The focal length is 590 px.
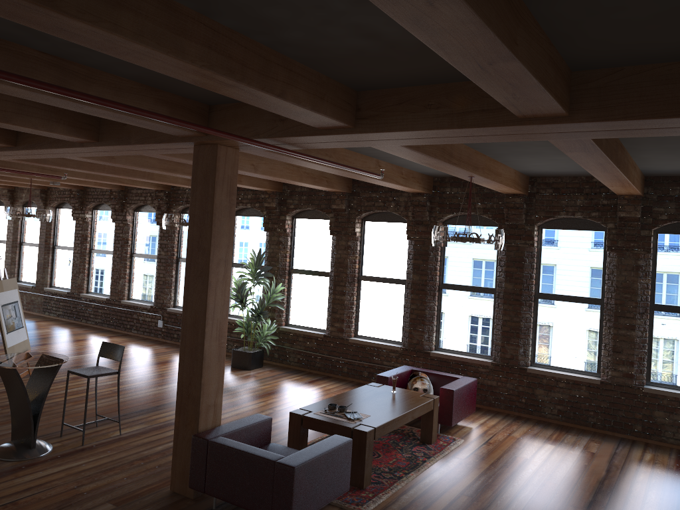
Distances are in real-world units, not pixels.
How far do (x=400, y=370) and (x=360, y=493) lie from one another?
2744 mm

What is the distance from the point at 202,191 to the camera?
17.0 feet

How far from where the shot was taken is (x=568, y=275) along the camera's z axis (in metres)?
8.26

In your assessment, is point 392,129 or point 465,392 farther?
point 465,392

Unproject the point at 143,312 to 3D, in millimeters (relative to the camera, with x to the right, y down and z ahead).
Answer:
(-4174, 1800, 12512)

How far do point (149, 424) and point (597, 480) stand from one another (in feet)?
16.4

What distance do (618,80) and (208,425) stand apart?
4190 millimetres

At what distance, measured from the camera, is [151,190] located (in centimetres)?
1258

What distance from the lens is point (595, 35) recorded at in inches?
114

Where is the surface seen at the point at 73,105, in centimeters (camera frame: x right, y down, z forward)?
(-184, -85, 407)

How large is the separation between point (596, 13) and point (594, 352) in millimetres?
6435

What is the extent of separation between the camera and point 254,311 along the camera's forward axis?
33.1 ft

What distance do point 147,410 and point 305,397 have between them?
2.23 metres

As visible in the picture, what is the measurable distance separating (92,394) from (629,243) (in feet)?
24.5

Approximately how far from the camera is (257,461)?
15.0ft

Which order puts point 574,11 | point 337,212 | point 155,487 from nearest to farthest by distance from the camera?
point 574,11
point 155,487
point 337,212

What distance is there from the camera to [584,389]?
789 centimetres

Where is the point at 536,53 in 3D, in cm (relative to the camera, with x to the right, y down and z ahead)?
(93, -82, 278)

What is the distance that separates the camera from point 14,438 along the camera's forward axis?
5934 millimetres

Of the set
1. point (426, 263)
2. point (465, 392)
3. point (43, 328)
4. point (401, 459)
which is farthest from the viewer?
point (43, 328)

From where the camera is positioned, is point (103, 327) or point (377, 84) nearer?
point (377, 84)

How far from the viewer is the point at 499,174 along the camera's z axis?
7.18 meters

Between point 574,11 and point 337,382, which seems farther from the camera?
point 337,382
